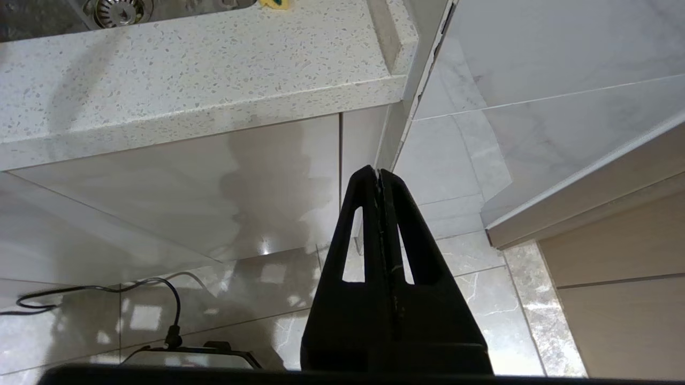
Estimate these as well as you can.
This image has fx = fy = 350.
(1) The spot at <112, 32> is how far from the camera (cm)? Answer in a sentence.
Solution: The depth is 31 cm.
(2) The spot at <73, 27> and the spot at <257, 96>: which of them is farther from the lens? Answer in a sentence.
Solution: The spot at <73, 27>, it's more distant.
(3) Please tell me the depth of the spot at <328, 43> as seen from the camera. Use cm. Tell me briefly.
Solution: Close to 30 cm.
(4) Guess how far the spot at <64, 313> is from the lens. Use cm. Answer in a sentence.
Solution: I'd say 111 cm.
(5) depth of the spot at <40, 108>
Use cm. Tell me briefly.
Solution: Roughly 28 cm from the viewpoint.
